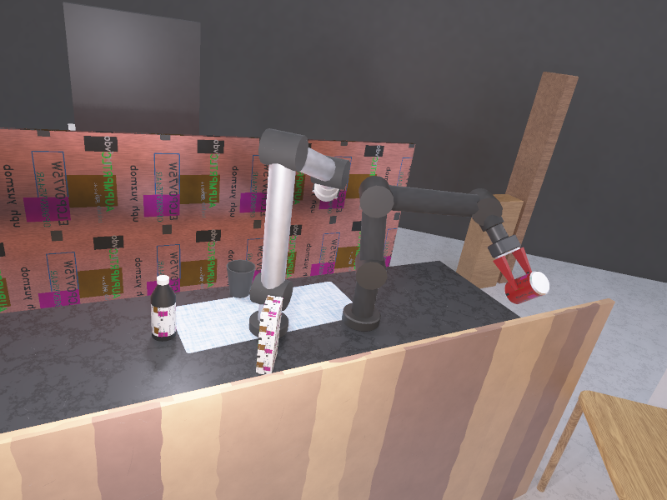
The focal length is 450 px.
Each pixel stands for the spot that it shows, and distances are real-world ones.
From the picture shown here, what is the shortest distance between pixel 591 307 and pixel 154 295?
1.180 metres

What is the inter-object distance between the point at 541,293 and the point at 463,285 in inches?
18.40

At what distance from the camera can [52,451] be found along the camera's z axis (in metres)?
0.662

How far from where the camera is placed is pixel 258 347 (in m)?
1.102

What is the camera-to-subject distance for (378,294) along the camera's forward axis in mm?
1589

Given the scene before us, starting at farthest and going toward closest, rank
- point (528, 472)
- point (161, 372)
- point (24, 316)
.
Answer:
point (528, 472) > point (24, 316) > point (161, 372)

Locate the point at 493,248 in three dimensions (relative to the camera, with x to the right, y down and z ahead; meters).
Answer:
(0.483, -0.004, 1.350)

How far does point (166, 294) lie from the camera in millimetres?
1152

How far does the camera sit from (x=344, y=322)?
4.534 feet

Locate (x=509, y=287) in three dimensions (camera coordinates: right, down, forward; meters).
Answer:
(0.534, 0.113, 1.366)

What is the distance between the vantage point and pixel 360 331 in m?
1.363

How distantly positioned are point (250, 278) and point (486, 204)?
29.93 inches

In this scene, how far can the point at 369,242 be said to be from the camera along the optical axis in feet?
4.153

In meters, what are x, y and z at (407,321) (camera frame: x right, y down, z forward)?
(0.239, 0.231, 1.456)

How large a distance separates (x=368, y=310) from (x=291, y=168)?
0.521 meters

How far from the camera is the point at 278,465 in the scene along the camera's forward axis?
0.916m

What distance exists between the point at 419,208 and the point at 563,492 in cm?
124.8

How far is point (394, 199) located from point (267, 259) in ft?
1.256

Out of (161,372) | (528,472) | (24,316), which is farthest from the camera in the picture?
(528,472)

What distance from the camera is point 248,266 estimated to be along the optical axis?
146.8cm

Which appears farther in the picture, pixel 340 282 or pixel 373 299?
pixel 340 282

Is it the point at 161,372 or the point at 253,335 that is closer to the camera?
the point at 161,372
